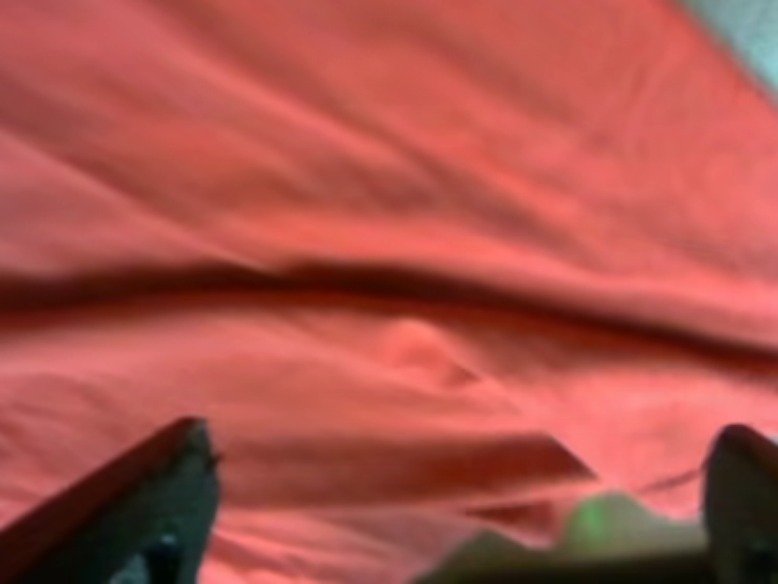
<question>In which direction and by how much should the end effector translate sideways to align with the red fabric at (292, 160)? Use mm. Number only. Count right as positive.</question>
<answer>-52</answer>
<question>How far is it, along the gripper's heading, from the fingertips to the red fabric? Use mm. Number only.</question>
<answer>121</answer>
